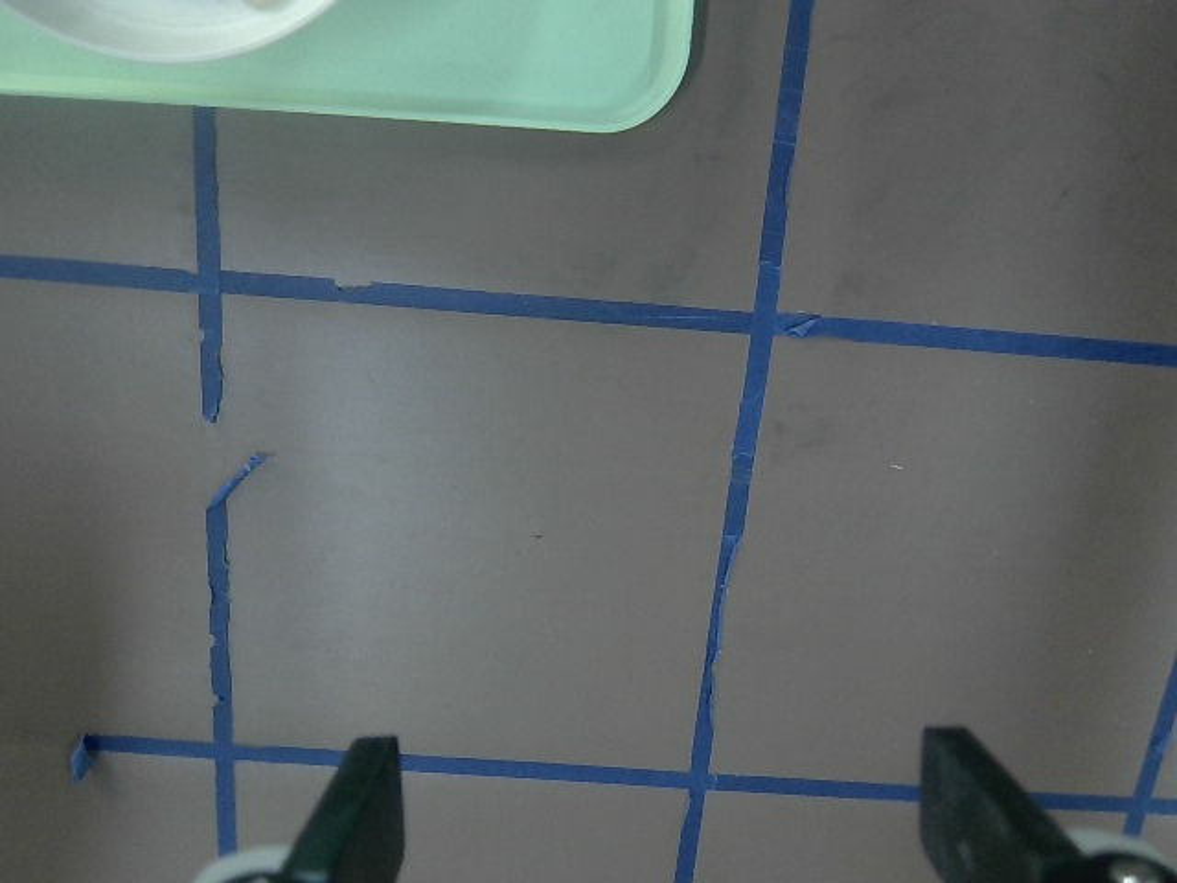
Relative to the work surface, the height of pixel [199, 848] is 0.0 cm.
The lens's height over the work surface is 37.8 cm.
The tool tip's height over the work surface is 23.9 cm.
